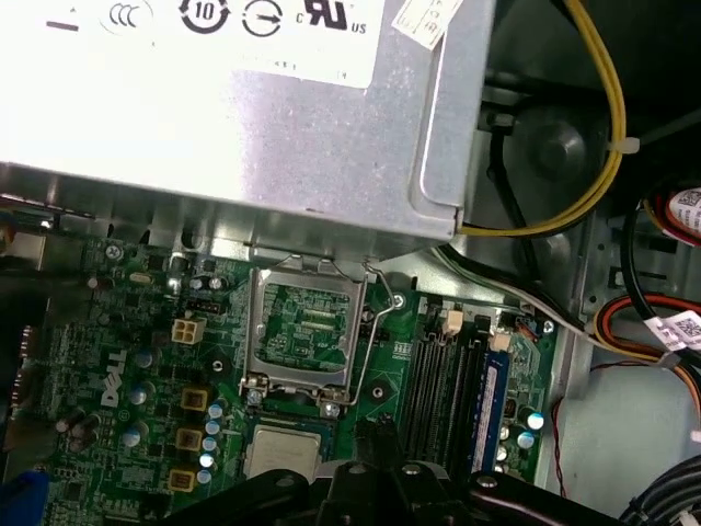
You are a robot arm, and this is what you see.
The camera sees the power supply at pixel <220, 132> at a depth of 0.061 m.
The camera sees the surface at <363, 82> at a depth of 0.062 m.
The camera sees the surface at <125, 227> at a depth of 0.208 m.
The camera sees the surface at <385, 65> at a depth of 0.062 m.
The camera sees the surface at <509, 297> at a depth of 0.210 m.
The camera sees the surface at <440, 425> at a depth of 0.201 m.
